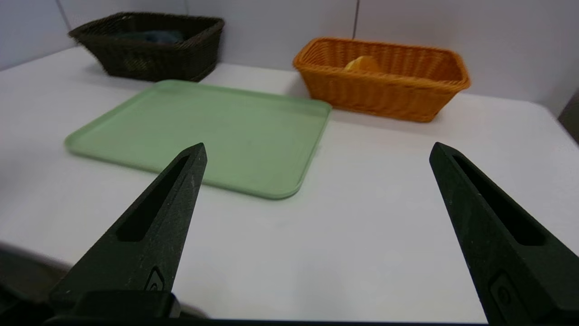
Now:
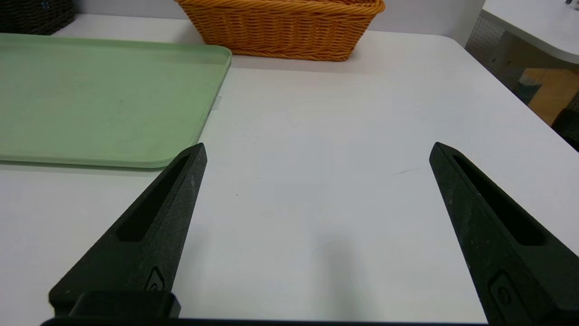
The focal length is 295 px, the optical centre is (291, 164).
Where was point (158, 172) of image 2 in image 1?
[275, 201]
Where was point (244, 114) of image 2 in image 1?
[337, 164]
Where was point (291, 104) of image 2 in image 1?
[376, 160]
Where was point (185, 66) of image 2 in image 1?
[295, 116]
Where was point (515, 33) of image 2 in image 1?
out of view
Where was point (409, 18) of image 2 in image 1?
[499, 84]
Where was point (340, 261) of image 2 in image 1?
[400, 293]
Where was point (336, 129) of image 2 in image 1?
[411, 187]
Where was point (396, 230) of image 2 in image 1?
[450, 280]
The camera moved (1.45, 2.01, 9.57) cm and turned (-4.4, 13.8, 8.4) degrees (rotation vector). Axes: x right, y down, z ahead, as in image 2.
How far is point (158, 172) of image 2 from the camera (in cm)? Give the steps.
Same point in image 1: (275, 201)
Lens distortion: small
With the camera's turn undone = (275, 201) rotated by (4.4, -13.8, -8.4) degrees = (206, 187)
Shift in x = 206 − 158 = 48 px
Pixels from centre = 206 − 291 = -85 px
Depth = (focal length × move right − pixels from centre × move ahead) / shift = (295 × 1.45 − (-85) × 9.57) / 48 = (427.75 − (-813.45)) / 48 = 1241.2 / 48 = 25.9 cm
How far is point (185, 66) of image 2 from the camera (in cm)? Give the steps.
Same point in image 1: (295, 116)
Lens distortion: small
With the camera's turn undone = (295, 116) rotated by (4.4, -13.8, -8.4) degrees = (213, 96)
Shift in y = 96 − 66 = 30 px
Pixels from centre = 96 − 164 = -68 px
Depth = (focal length × move down − pixels from centre × move ahead) / shift = (295 × 2.01 − (-68) × 9.57) / 30 = (592.95 − (-650.76)) / 30 = 1243.71 / 30 = 41.5 cm
